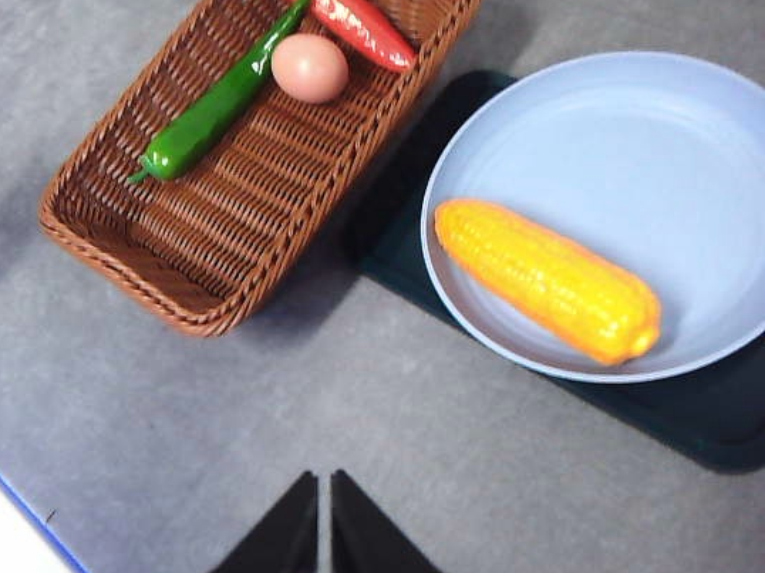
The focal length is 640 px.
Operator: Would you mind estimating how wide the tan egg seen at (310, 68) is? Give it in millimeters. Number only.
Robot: 53
